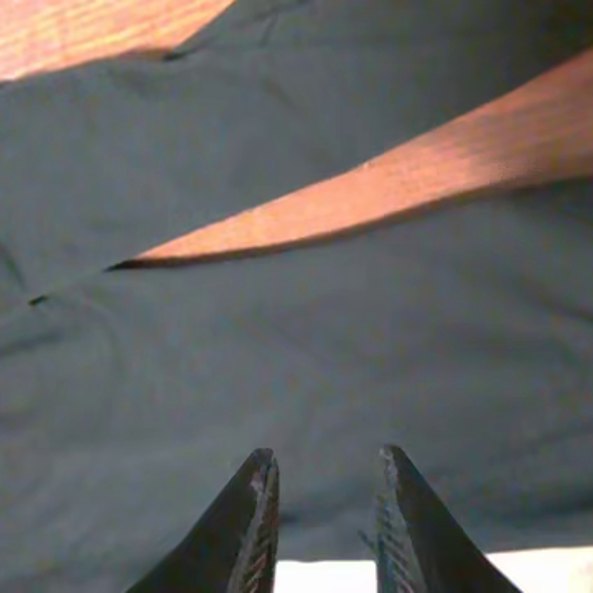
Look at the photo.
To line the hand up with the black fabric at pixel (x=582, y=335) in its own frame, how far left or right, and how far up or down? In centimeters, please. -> Move the gripper 9.7 centimeters right and 2.8 centimeters down.
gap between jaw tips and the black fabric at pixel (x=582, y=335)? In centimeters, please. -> Distance is 14.7 centimeters.
